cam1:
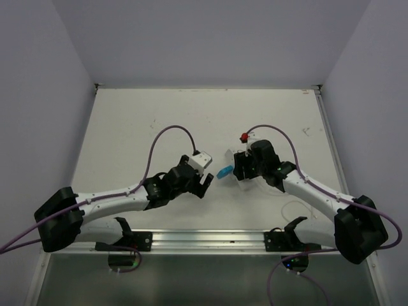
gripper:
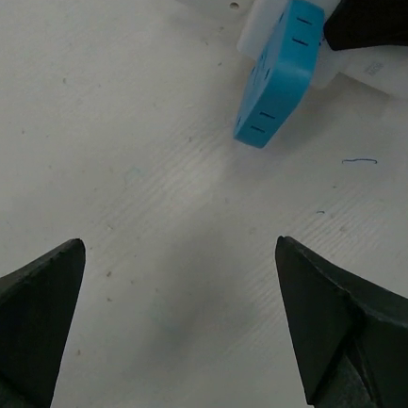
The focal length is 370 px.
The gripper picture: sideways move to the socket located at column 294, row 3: 5.2 centimeters to the right
